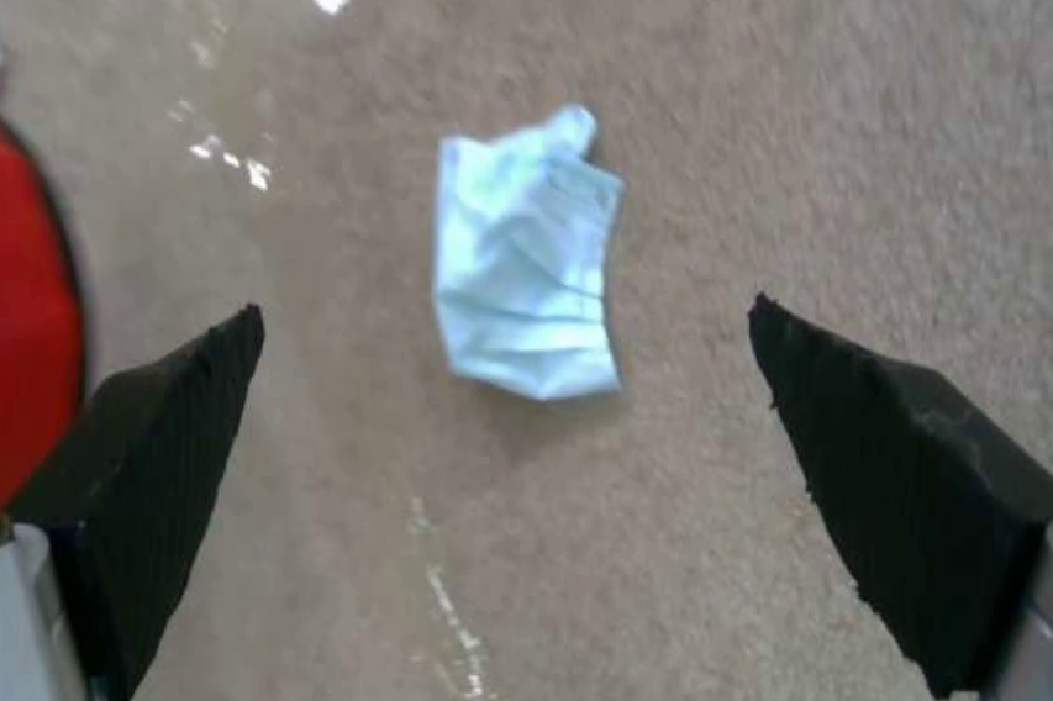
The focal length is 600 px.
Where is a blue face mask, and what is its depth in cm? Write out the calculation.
Pixel: (524, 209)
Opposite edges: (436, 250), (605, 252)
Apparent span = sqrt((605 - 436)^2 + (252 - 250)^2) = 169 px
True span: about 7.8 cm
Depth = focal length * true span / apparent span = 600 * 7.8 / 169 = 27.7 cm
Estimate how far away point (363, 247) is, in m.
0.329
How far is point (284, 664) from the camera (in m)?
0.345
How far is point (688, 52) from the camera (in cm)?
27.0
